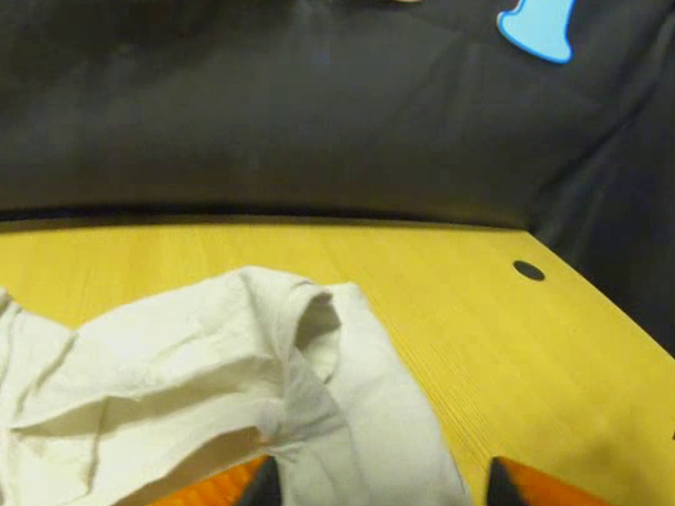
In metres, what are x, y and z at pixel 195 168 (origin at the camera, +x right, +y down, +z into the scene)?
(-0.137, -0.095, 0.364)

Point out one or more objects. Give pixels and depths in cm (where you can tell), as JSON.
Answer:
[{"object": "pale trousers", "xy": [177, 407]}, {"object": "yellow tabletop", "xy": [591, 370], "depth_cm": 35.3}]

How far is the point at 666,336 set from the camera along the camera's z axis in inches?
19.46

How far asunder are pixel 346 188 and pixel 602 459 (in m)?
0.407

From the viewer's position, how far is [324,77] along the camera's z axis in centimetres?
34.6

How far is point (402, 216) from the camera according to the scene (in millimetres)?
506

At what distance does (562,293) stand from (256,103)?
457 mm

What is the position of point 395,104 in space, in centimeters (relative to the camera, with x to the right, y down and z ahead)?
(5.5, -17.7, 38.9)

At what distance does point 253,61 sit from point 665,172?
597 mm

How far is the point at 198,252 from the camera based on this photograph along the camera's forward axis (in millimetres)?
381

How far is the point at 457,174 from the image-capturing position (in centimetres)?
47.6

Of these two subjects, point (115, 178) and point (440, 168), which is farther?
point (440, 168)

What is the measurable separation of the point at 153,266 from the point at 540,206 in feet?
1.769

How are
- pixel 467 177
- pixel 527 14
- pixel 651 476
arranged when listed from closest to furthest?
pixel 651 476 < pixel 527 14 < pixel 467 177

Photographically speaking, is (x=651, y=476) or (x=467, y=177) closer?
(x=651, y=476)

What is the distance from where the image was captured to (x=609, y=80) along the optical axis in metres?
0.435

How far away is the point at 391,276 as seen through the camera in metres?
0.413

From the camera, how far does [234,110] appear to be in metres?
0.340
